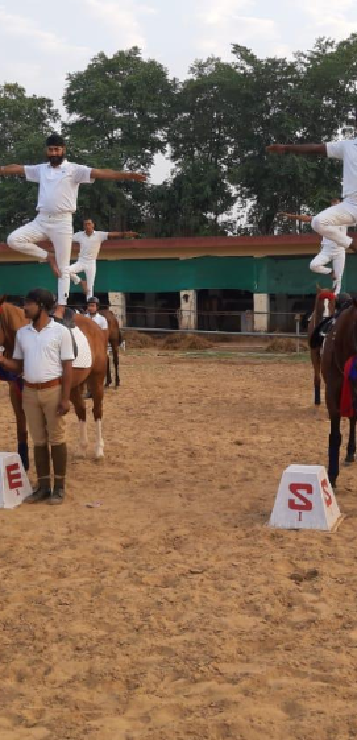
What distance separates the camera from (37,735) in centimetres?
378

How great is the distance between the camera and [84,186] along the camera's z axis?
110 feet

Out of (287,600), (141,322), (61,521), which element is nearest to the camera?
(287,600)

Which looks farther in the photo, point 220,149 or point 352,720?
point 220,149

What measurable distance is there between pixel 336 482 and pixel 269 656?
394 cm

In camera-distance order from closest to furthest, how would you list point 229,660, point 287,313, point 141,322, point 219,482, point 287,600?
point 229,660
point 287,600
point 219,482
point 287,313
point 141,322

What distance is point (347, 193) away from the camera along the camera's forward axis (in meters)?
7.83

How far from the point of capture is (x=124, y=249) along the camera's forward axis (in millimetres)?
30129

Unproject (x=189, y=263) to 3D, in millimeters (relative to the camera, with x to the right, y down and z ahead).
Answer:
(370, -3721, 28698)

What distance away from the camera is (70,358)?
737 cm

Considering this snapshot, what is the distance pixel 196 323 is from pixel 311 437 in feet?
62.4

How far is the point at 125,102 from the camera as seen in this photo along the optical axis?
37.6 m

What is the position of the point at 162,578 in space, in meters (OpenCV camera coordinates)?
(-0.11, 1.45, 5.74)

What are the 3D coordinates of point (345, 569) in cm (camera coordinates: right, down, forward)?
(119, 142, 582)

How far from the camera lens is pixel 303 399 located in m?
14.4

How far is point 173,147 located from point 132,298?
35.2 feet

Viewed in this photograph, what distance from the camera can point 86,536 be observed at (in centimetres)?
669

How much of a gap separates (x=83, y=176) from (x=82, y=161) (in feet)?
89.6

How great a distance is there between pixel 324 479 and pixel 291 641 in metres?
2.28

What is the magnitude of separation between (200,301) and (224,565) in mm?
25410

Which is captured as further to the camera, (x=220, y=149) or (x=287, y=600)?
(x=220, y=149)

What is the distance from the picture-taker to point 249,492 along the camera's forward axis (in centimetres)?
799

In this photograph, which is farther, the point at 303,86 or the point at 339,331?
the point at 303,86
